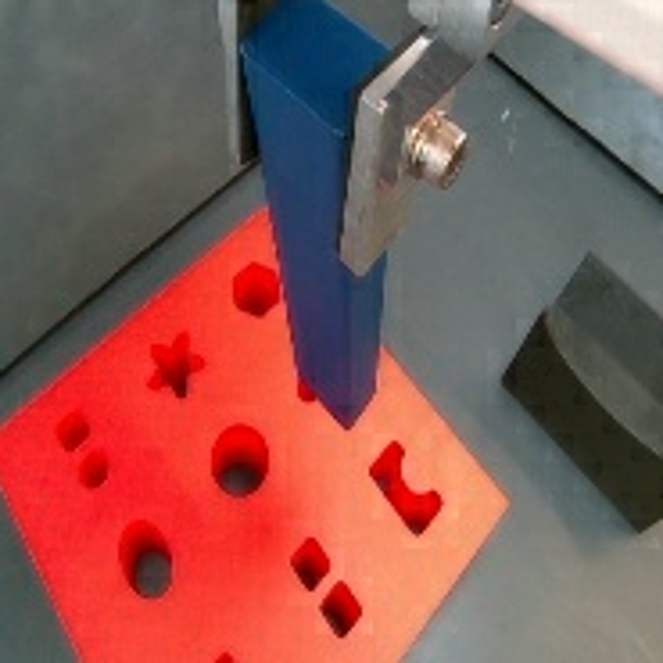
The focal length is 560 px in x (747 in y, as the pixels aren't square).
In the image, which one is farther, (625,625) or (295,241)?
(625,625)

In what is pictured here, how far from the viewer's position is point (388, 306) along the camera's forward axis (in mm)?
465

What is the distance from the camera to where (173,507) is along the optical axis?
328 millimetres

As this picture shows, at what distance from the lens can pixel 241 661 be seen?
301 mm

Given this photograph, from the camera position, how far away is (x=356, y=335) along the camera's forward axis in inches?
7.71

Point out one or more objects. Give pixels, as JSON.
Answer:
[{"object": "flat red block", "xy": [241, 496]}]

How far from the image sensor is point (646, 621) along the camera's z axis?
39.2cm

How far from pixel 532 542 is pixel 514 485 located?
31 millimetres

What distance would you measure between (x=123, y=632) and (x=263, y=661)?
7.6cm

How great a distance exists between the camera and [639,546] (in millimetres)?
411

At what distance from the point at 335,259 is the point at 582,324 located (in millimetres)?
373

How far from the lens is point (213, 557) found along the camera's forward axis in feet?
1.050

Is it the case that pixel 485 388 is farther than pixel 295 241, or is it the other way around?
pixel 485 388

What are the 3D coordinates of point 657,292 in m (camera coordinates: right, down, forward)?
(0.277, -0.026, 0.504)

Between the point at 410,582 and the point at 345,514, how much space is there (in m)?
0.046

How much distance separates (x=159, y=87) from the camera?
43.8 cm

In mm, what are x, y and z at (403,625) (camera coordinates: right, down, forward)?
(39, 122, 320)
